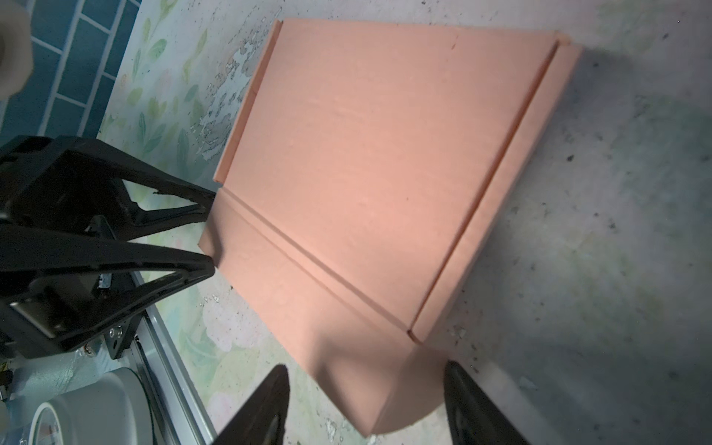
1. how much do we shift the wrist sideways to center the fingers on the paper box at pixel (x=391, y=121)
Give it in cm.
Right by 1.4 cm.
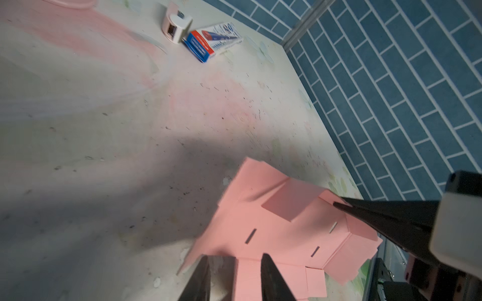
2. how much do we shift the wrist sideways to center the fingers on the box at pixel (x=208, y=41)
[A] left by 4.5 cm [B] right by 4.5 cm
[A] left by 4.5 cm
